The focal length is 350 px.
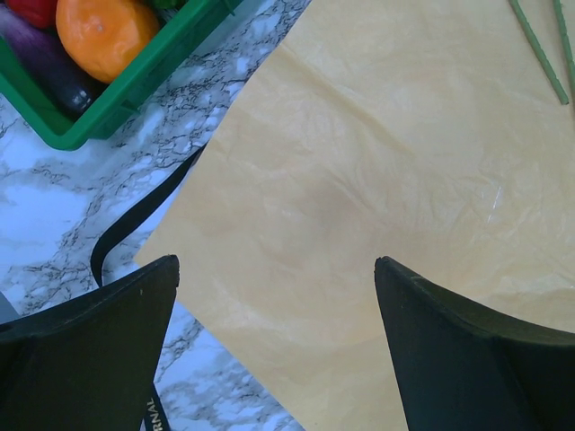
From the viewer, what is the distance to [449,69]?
303 mm

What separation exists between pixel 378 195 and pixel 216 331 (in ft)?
0.67

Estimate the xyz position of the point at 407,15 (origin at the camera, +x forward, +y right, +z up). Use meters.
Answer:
(0.302, 0.102, 0.177)

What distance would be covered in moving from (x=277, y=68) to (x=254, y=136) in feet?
0.21

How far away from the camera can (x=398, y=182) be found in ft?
1.04

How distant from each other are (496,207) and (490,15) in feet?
0.54

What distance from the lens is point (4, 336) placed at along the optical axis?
68mm

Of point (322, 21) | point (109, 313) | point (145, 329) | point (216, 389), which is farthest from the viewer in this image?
point (216, 389)

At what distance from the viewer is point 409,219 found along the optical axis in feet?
1.05

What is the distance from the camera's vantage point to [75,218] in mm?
355

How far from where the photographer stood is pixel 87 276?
36.0 cm

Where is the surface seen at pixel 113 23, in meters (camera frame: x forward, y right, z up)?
(0.275, -0.139, 0.155)

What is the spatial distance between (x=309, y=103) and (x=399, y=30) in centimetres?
9.9

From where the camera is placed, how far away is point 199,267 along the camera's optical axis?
1.126ft

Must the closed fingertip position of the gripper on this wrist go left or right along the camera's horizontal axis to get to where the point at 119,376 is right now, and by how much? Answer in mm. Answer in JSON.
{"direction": "left", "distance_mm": 42}

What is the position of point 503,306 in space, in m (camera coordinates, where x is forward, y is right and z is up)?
(0.314, 0.193, -0.078)

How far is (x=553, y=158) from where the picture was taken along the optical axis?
30.2 cm

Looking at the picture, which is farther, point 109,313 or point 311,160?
point 311,160

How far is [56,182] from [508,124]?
0.43m

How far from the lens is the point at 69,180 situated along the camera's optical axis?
1.154 feet

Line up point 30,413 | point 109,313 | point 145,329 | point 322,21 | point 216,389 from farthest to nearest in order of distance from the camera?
point 216,389 > point 322,21 > point 145,329 > point 109,313 > point 30,413

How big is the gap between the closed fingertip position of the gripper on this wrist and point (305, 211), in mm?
179

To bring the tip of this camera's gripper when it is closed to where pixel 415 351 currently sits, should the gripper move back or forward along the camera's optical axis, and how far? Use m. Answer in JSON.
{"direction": "back", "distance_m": 0.045}

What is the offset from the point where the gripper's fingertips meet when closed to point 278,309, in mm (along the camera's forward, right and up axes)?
(184, -5, -66)

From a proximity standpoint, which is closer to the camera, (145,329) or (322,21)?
(145,329)

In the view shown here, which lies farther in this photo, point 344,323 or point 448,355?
point 344,323

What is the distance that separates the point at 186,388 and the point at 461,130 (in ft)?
1.20
